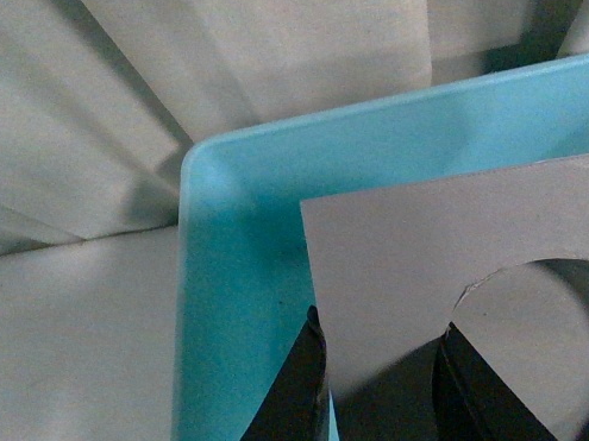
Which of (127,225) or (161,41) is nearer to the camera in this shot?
(161,41)

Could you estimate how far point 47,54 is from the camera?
0.180m

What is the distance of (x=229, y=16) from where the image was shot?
155 millimetres

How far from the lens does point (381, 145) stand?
20.8 centimetres

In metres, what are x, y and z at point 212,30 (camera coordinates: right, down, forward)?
(-0.027, -0.063, 0.160)

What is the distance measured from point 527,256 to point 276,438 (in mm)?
58

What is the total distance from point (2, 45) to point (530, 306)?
19.2 cm

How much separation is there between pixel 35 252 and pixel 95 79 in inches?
7.59

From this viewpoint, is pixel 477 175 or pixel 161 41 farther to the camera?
pixel 161 41

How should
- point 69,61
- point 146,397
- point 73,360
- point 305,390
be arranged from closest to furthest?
point 305,390 → point 69,61 → point 146,397 → point 73,360

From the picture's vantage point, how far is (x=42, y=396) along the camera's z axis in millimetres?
286

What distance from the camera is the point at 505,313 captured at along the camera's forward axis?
9.9 cm

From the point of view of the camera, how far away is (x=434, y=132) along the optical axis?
0.204 metres

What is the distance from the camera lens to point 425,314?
88 millimetres

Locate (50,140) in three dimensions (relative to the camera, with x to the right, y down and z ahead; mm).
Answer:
(-111, -37, 224)

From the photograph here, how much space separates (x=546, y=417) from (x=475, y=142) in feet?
0.464

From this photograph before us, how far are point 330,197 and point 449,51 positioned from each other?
135 mm

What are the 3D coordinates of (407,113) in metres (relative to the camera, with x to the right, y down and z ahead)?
(0.047, -0.044, 0.192)

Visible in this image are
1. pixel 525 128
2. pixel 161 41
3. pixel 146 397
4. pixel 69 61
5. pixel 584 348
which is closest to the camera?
pixel 584 348

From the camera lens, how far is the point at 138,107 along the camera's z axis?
21.0 cm

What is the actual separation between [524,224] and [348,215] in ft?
0.113

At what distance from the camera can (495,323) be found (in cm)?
9.9

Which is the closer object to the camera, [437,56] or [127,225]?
[437,56]
